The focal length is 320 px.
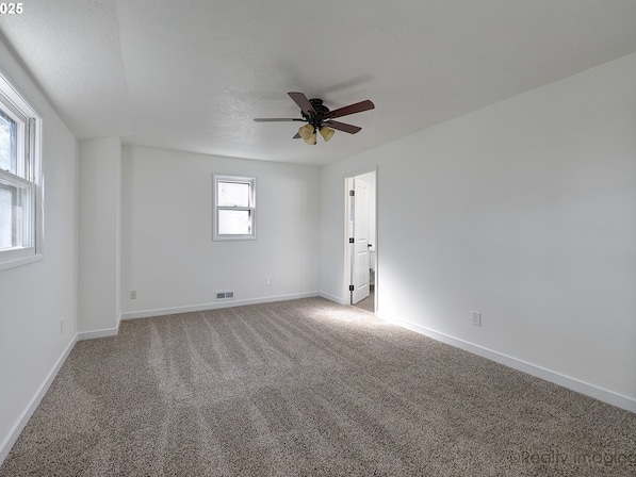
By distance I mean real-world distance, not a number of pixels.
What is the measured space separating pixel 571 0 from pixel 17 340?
3.77 metres

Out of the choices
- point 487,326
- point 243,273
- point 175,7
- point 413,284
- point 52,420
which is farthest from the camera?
point 243,273

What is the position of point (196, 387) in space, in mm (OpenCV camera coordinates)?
(-981, 1201, 2562)

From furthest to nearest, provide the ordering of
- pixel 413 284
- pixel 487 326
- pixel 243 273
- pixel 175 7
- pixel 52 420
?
pixel 243 273 → pixel 413 284 → pixel 487 326 → pixel 52 420 → pixel 175 7

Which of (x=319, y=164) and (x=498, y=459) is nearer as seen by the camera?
(x=498, y=459)

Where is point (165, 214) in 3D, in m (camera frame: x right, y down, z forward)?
(-2.26, -0.35, 4.70)

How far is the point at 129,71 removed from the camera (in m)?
2.40

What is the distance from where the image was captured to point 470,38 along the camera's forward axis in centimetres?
204

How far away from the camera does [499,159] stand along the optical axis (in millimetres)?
3048

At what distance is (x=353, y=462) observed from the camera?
67.8 inches

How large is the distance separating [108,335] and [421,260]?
3859 mm

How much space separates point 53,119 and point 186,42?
5.24 feet

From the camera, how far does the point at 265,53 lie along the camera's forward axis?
7.22ft

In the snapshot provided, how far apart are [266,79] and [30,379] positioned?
277 centimetres

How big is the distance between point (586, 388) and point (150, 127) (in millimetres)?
4831

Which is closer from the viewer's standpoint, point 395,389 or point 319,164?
point 395,389

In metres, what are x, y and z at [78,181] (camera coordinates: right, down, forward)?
(-2.73, -0.65, 3.60)

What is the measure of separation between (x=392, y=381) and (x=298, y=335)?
142 centimetres

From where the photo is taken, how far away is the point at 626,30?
6.47 ft

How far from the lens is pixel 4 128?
6.76 feet

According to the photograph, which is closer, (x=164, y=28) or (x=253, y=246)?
(x=164, y=28)

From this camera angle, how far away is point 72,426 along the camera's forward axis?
2.04 m

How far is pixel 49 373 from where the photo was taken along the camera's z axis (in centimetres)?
257
